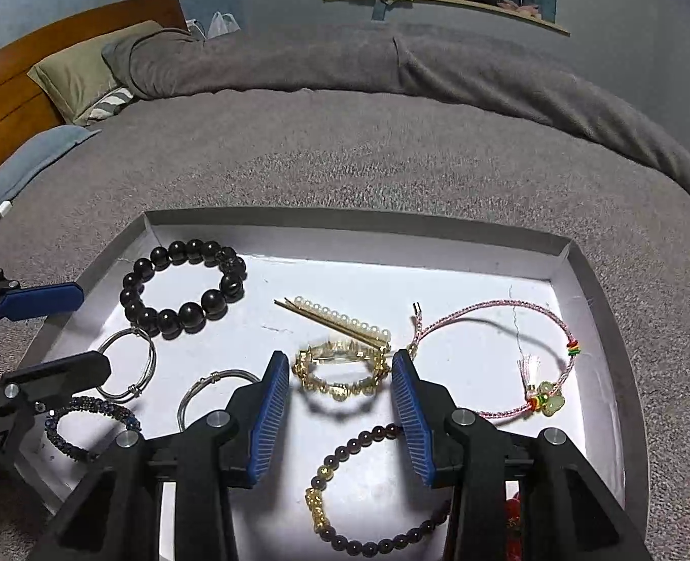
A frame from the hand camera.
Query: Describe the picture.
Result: A gripper with blue-padded fingers reaches into a shallow white box of bracelets and other jewellery on a grey-covered bed.
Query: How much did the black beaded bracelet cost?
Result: Can't tell from the photo.
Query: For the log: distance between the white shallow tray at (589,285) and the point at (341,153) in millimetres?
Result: 261 millimeters.
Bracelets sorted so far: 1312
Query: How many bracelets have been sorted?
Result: 1312 bracelets
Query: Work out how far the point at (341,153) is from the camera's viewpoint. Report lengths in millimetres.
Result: 308 millimeters.
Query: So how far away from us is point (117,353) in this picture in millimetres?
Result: 146 millimeters.
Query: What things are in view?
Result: Several bracelets, a pearl hair clip, a shallow box, a gripper, a bed with grey bedding, pillows and a wooden headboard.
